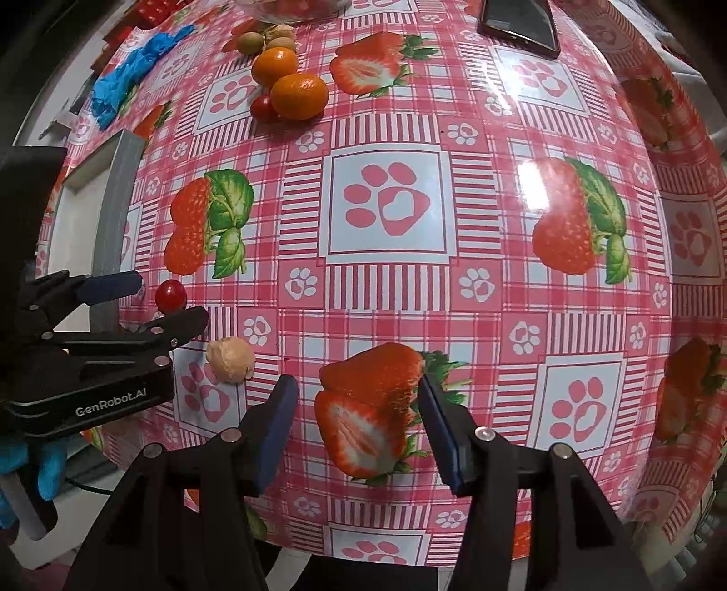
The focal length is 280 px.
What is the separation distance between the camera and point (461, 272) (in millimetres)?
142

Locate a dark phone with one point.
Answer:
(518,22)

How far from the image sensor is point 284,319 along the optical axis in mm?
162

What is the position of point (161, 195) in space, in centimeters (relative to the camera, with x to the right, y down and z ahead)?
(-17.1, -10.0, 18.6)

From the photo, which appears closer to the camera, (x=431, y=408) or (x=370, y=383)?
(x=431, y=408)

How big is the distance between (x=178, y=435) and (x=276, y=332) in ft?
0.459

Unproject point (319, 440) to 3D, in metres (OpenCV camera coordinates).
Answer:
(-0.023, 0.080, 0.158)

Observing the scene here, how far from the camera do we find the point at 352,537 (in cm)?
15.2

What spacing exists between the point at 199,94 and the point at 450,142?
24.4 cm

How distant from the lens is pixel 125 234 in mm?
197

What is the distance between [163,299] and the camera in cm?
16.0

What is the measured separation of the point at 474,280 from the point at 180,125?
0.288 meters

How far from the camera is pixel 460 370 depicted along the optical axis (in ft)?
0.469

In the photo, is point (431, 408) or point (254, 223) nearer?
point (431, 408)

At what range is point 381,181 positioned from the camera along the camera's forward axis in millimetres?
149

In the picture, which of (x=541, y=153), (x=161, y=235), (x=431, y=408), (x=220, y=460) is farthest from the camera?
(x=161, y=235)

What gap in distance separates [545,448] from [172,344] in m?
0.226

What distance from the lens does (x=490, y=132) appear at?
5.36 inches
